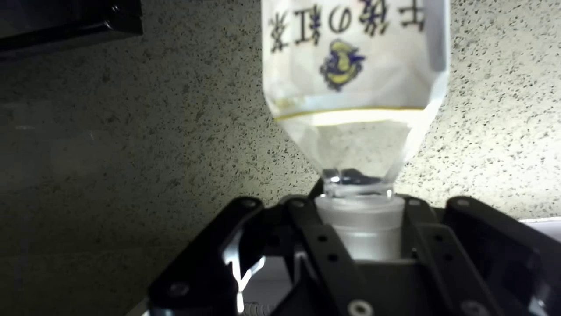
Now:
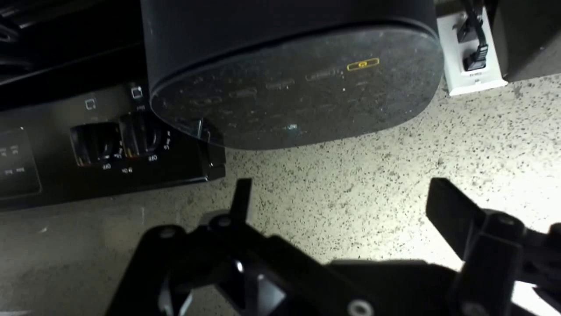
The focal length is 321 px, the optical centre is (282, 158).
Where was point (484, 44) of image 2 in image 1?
out of view
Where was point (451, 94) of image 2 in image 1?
out of view
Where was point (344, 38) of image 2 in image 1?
out of view
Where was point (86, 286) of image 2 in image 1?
out of view
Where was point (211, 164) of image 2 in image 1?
[115, 7]
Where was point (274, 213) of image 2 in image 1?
[213, 91]
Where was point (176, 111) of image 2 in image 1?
out of view
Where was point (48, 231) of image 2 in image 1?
out of view
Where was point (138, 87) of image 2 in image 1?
out of view
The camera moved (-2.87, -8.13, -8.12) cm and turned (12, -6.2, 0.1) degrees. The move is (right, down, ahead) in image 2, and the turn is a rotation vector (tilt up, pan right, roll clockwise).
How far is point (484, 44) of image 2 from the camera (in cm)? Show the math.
In image 1: out of view, so can't triangulate
Depth by eye ≈ 39.7 cm
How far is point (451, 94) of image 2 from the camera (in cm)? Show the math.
In image 1: out of view, so can't triangulate
Depth by eye ≈ 44.1 cm
